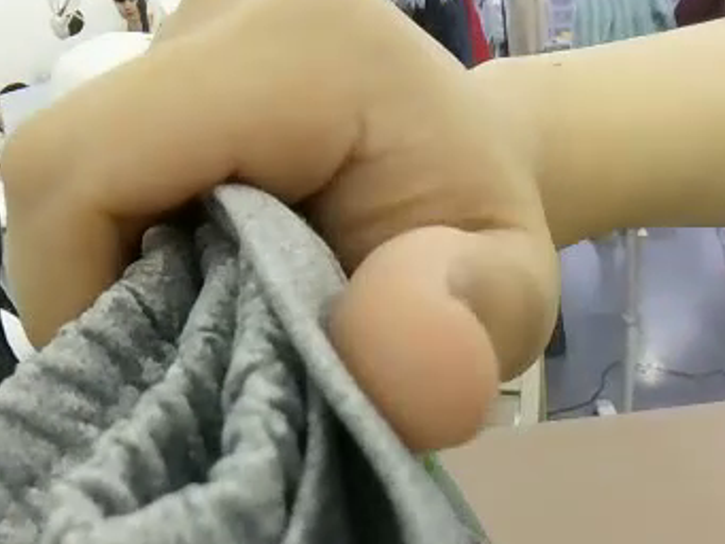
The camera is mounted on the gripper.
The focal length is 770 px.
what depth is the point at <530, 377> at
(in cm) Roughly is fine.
About 198 cm from the camera.
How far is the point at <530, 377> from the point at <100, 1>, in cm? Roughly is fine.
They're about 184 cm apart.
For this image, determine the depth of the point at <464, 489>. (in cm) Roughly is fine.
The point at <464, 489> sits about 77 cm away.
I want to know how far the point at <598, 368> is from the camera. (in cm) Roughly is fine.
The camera is 281 cm from the point at <598, 368>.
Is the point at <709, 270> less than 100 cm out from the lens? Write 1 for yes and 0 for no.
0
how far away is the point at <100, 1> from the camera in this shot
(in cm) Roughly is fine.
Approximately 242 cm.
